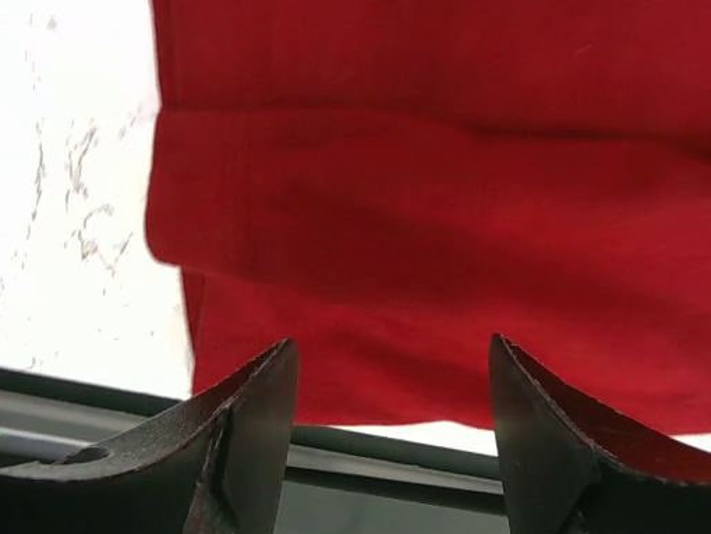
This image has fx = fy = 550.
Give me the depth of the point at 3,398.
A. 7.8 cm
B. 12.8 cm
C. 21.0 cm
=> C
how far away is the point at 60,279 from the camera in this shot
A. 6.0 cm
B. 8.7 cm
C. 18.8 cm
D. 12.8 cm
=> C
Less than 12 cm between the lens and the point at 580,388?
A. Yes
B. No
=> B
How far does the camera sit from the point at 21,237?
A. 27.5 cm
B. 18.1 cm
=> B
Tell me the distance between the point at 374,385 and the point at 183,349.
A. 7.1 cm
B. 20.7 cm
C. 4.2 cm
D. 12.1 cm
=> A
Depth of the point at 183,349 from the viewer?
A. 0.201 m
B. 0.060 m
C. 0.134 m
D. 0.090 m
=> A
